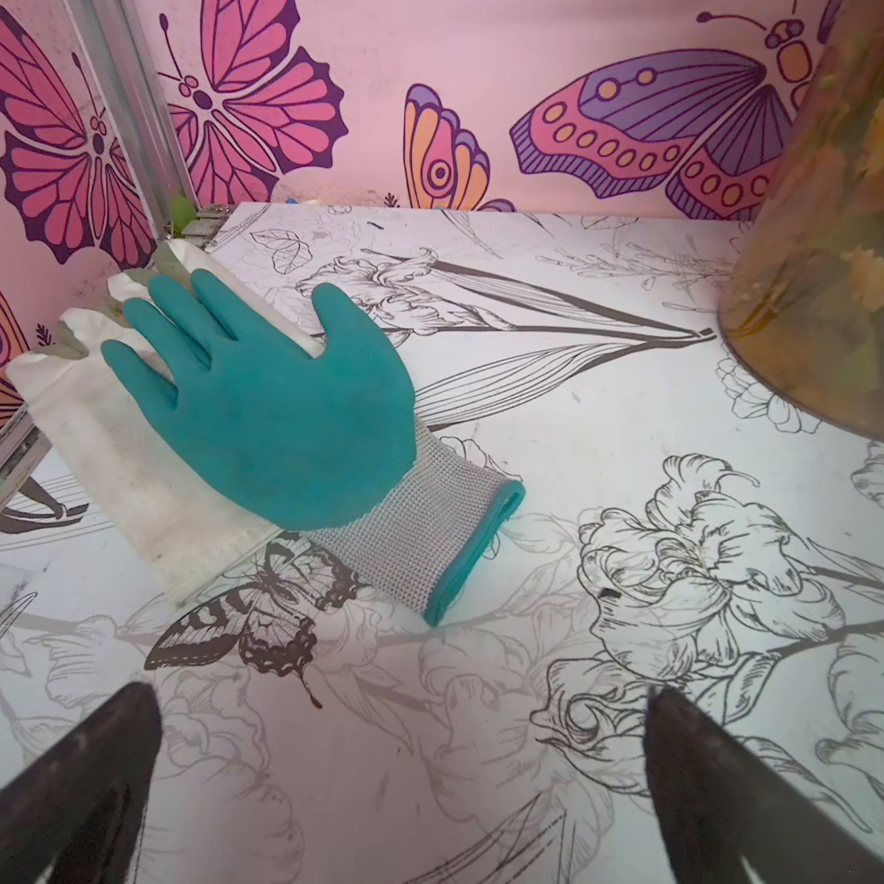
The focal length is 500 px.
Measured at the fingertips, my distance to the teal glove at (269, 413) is 153 mm.
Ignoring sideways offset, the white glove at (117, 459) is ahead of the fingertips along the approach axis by 134 mm.
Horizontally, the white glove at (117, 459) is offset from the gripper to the left.
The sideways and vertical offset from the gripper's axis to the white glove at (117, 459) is 129 mm to the left and 23 mm down.
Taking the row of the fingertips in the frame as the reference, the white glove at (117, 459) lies above it.
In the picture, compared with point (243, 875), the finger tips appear higher.
